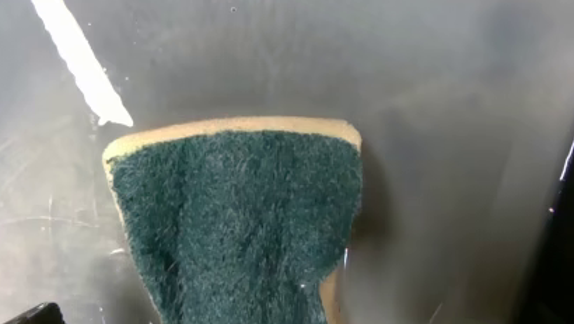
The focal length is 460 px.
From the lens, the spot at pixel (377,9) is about 114 millimeters away.
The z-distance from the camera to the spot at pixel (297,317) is 93 millimeters.
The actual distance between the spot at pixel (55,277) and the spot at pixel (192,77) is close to 61 millimeters.
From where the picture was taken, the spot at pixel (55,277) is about 115 millimeters away.
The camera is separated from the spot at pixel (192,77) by 114 millimeters.
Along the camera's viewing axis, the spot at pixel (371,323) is 119 millimeters out.
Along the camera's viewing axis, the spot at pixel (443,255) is 118 millimeters out.
